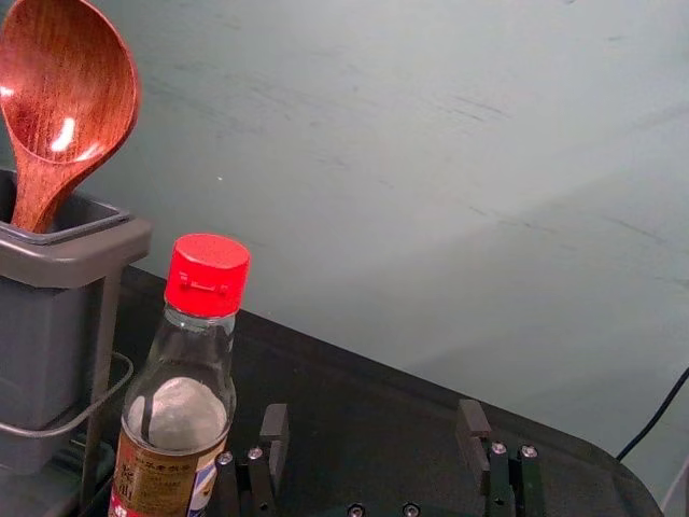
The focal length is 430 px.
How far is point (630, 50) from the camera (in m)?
0.558
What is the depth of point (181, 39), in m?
0.658
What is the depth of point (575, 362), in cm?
70.9
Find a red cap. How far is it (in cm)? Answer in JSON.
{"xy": [209, 266], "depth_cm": 15.4}
